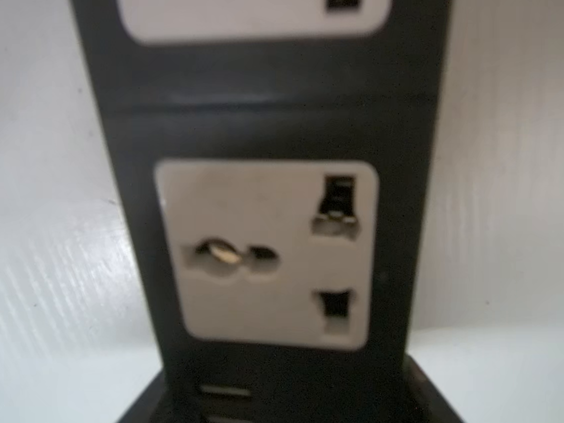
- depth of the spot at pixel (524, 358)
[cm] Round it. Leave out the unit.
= 12
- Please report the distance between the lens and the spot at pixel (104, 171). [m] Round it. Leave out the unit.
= 0.09
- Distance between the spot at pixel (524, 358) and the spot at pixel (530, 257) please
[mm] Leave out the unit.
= 37
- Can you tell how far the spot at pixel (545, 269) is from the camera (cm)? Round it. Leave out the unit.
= 11
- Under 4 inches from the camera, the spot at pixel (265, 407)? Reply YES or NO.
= YES
